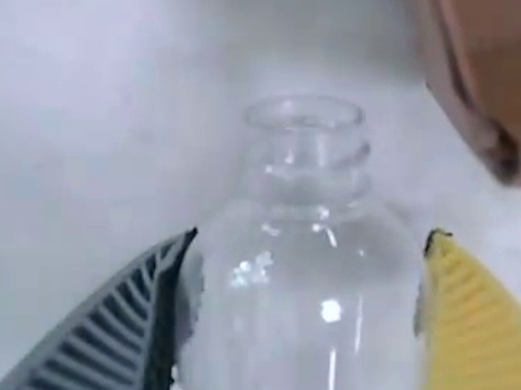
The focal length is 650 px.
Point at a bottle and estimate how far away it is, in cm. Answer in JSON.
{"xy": [318, 289], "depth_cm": 12.7}
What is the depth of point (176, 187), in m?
0.13
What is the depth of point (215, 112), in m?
0.12
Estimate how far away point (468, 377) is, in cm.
10.5
